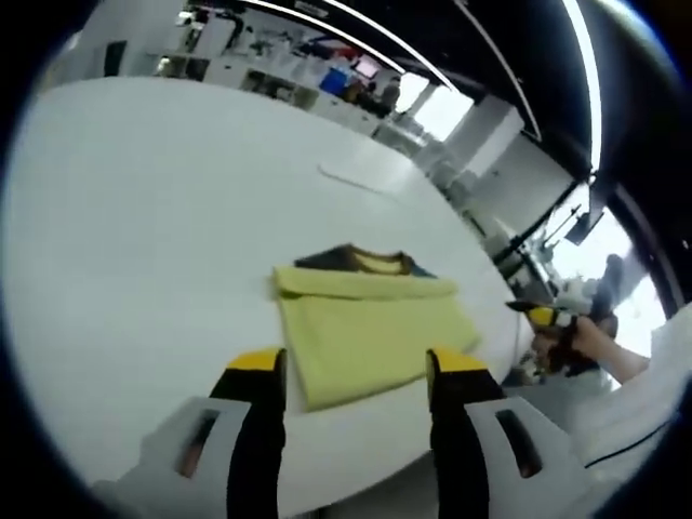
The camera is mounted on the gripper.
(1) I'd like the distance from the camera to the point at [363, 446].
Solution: 6.8 in
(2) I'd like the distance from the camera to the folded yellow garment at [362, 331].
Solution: 10.9 in
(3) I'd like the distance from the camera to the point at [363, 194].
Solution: 22.2 in
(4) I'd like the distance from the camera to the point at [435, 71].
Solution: 161.5 in
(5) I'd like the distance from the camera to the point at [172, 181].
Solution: 10.1 in
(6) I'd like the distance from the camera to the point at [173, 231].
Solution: 8.5 in
